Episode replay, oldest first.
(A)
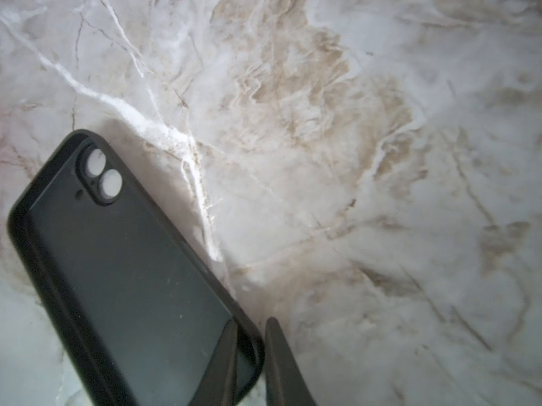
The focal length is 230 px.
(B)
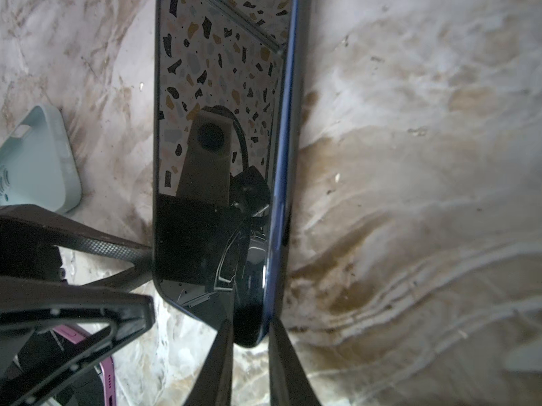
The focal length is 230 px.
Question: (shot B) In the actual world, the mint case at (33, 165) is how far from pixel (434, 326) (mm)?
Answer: 286mm

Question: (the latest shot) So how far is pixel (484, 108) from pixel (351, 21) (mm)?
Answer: 48mm

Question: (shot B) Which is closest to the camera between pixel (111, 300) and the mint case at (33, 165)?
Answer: pixel (111, 300)

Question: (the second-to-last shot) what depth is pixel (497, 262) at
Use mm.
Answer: 93mm

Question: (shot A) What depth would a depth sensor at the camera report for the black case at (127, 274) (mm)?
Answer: 111mm

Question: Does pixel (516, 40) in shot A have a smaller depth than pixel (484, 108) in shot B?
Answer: no

